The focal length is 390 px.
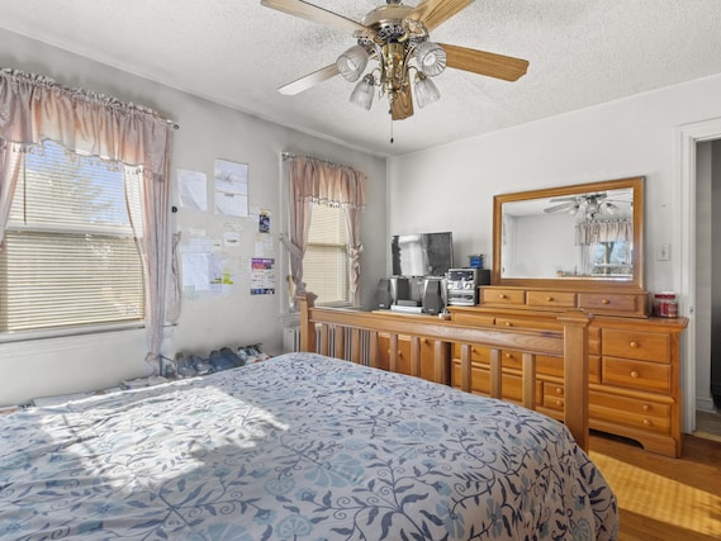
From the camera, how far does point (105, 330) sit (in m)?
2.45

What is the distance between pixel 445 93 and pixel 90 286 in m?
2.66

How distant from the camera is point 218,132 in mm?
2972

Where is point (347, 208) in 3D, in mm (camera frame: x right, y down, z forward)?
(-122, -628, 3904)

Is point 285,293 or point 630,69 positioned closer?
point 630,69

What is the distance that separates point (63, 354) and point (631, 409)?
3.52 meters

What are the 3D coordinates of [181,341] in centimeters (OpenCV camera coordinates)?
(-125, 50, 276)

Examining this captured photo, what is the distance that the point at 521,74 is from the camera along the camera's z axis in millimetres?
1758

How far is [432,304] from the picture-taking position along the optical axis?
144 inches

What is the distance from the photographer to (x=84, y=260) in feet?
7.83

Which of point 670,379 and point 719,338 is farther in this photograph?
point 719,338

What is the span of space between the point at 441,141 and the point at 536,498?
11.3ft

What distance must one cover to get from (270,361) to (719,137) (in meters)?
3.24

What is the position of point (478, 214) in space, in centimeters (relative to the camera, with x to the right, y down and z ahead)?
(116, -55, 373)

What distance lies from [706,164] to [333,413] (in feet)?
11.5

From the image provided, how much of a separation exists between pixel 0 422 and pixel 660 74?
380 centimetres

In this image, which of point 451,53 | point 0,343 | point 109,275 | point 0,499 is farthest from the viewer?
point 109,275

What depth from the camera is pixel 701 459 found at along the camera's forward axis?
231 centimetres

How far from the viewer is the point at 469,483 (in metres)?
0.89

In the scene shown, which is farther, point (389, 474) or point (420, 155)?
point (420, 155)

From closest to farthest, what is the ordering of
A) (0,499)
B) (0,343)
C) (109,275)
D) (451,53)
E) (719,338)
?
(0,499) → (451,53) → (0,343) → (109,275) → (719,338)

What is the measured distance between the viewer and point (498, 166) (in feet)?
11.7

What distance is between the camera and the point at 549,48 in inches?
86.3
